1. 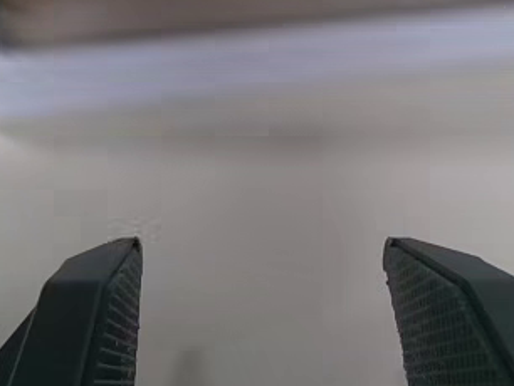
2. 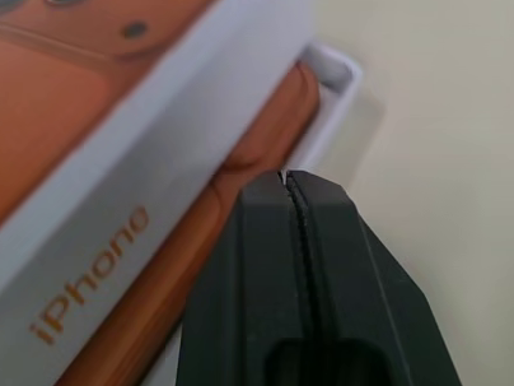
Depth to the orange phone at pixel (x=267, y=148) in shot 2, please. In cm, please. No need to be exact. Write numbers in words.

thirteen centimetres

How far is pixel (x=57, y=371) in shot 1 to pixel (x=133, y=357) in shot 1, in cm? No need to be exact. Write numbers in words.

three centimetres

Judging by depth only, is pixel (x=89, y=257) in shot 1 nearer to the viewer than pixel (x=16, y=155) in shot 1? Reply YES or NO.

YES

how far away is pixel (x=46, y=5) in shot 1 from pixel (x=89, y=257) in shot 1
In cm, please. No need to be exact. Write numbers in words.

ten centimetres

